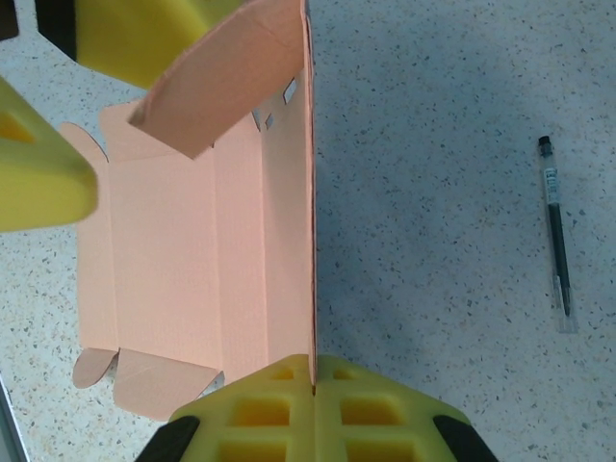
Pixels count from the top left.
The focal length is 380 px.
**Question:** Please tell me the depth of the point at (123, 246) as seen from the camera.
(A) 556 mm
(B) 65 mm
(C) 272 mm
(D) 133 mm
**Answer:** C

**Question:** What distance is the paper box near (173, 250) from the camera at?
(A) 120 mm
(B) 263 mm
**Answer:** B

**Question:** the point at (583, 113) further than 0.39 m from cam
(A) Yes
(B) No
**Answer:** B

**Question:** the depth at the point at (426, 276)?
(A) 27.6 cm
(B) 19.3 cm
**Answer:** A

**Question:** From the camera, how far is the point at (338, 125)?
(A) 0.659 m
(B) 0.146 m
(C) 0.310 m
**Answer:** C

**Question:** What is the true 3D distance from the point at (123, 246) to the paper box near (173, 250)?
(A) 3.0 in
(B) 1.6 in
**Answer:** B

